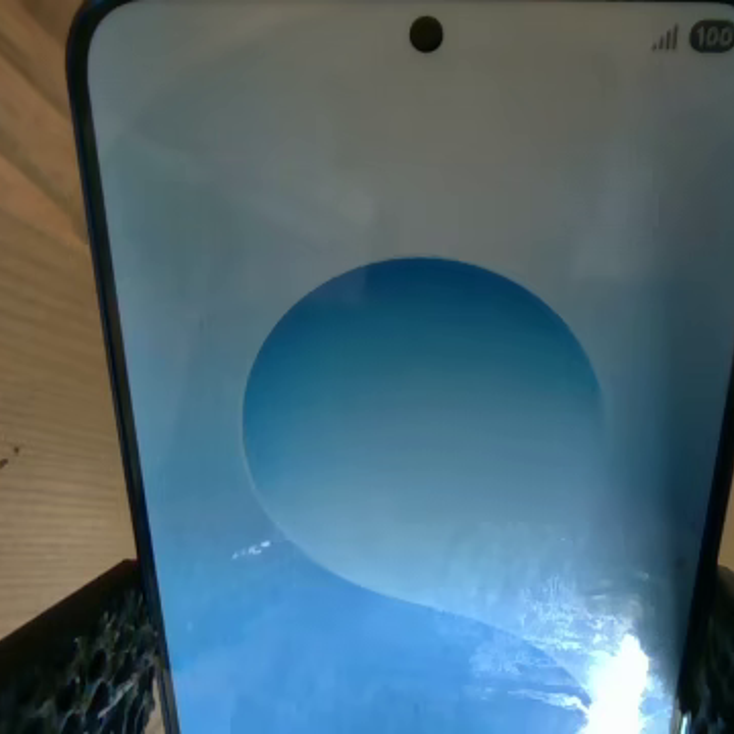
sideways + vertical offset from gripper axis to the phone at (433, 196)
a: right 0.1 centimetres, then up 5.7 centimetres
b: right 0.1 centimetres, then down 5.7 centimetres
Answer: a
